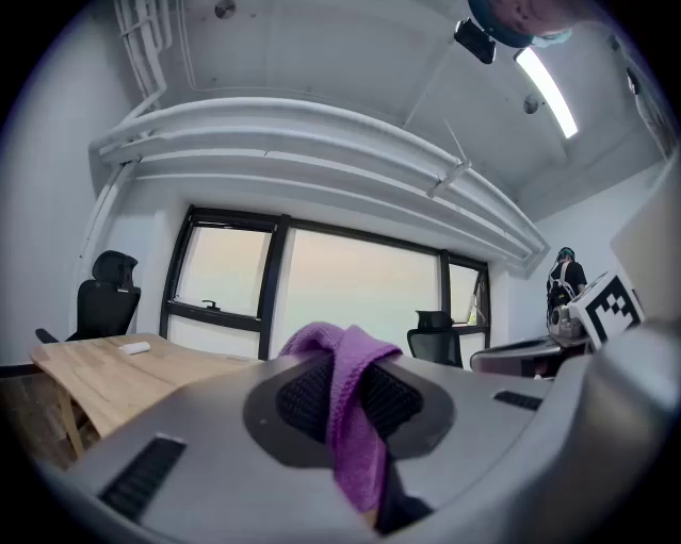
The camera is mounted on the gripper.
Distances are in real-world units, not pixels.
Query: The point at (365, 278) from the point at (226, 299), distance? No need to be exact.
Result: 46 inches
Query: depth check: the point at (317, 169) vs the point at (365, 278), which is farther
Result: the point at (365, 278)
Query: depth of the point at (226, 299)
No need to be exact.
Result: 43 inches
Query: Straight-line distance, the point at (448, 333) to the point at (357, 212)? No need to be exact.
Result: 47 inches
Query: Tell me the distance between the point at (476, 200) and the point at (317, 169). No need to be exact.
Result: 55 inches
